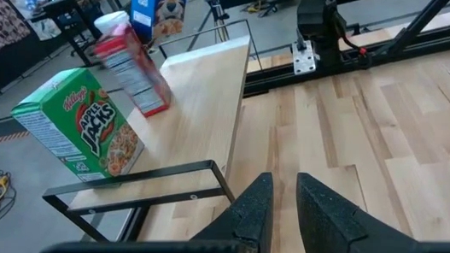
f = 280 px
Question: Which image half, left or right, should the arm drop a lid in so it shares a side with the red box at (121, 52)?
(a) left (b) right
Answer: a

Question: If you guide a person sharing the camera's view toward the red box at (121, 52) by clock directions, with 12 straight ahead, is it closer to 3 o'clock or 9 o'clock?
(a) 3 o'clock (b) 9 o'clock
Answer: b

